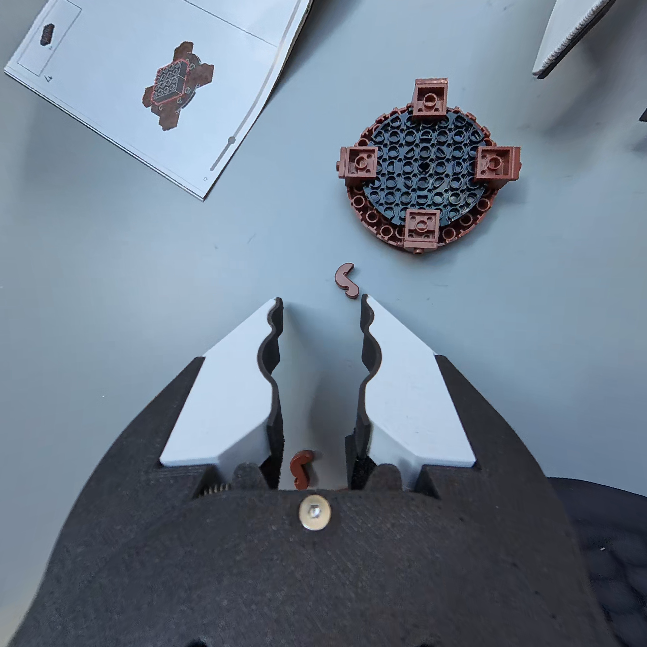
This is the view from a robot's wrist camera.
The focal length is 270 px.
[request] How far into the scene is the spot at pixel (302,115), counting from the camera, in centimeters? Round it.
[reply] 17 centimeters.
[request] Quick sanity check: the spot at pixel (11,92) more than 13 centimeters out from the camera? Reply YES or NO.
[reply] YES.
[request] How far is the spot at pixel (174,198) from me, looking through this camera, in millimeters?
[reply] 172 millimeters.
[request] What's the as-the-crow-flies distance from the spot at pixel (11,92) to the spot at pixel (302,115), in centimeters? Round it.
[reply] 21 centimeters.
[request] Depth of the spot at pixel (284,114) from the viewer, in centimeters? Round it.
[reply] 17 centimeters.
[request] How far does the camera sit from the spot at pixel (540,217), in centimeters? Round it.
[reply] 15 centimeters.
